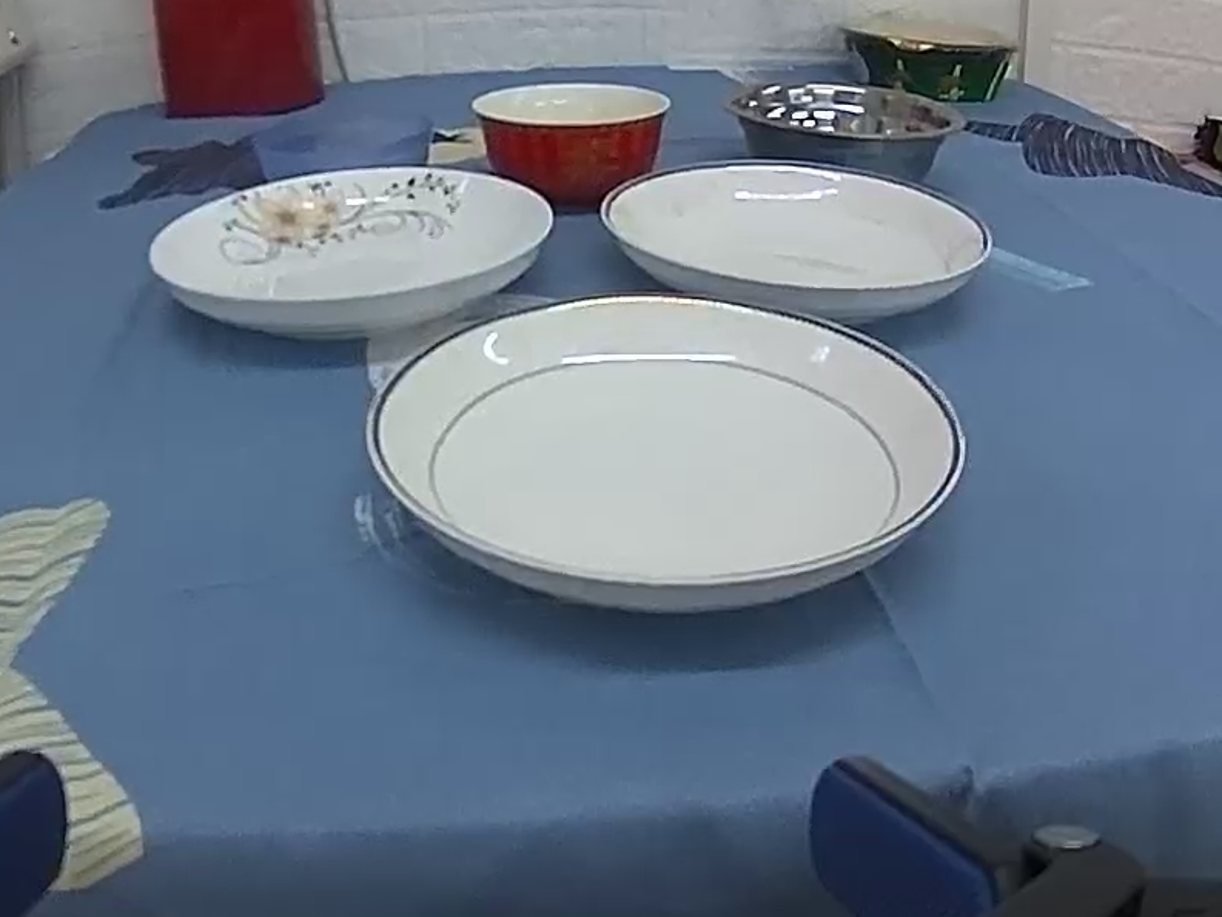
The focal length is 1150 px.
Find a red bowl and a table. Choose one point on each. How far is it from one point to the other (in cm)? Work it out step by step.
Red bowl: pixel (570, 137), depth ≈ 55.7 cm
Table: pixel (262, 697), depth ≈ 27.9 cm
Offset across the image ≈ 25.0 cm
Depth offset = 55.7 − 27.9 = 27.8 cm
Total distance = √(offset across the image² + depth offset²) = √(25.0² + 27.8²) = 37.4 cm
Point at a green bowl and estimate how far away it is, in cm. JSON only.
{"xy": [933, 57], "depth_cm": 83.2}
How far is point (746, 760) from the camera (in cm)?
24.9
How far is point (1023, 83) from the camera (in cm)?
93.8
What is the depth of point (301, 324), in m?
0.435
